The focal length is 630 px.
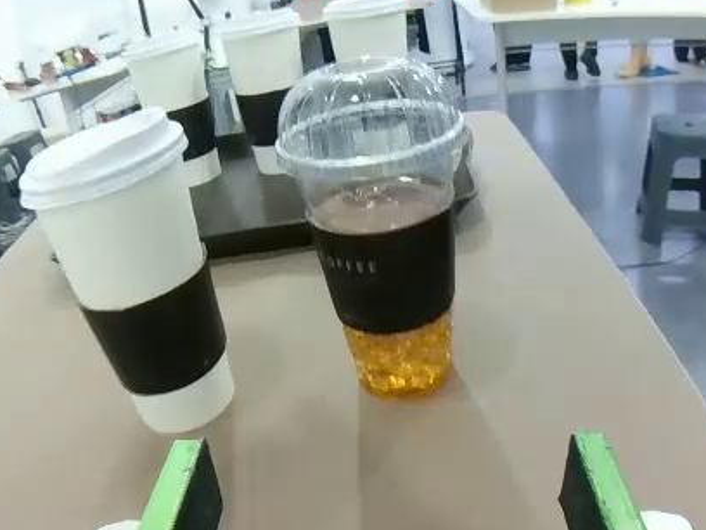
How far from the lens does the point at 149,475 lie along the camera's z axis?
12.67 inches

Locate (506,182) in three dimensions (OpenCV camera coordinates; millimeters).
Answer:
(144, -78, 578)

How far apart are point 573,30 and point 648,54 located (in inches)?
126.89

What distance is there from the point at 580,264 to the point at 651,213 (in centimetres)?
184.0

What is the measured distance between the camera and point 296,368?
0.388m

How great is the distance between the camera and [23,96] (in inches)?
85.39

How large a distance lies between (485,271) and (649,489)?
219mm

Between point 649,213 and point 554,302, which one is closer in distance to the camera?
point 554,302

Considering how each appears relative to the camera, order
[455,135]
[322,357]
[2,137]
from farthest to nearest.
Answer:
[2,137]
[322,357]
[455,135]

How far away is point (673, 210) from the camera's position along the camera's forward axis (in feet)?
6.702

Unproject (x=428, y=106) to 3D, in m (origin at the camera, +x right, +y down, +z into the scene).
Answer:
(0.033, -0.070, 0.269)

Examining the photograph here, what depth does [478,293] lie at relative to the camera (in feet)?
1.398

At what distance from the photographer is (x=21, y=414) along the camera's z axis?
0.385 meters

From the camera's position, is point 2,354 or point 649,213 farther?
point 649,213

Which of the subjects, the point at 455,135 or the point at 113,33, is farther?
the point at 113,33

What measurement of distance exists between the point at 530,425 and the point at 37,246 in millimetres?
565

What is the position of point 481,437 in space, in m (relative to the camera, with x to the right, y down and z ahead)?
(0.066, 0.089, 0.311)

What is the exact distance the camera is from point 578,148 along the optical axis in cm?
296.5

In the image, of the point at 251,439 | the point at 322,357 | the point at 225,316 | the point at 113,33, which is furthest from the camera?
the point at 113,33

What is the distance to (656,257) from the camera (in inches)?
78.31

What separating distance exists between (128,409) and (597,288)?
0.321m

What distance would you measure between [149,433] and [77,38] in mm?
2277

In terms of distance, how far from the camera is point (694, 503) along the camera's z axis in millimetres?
244
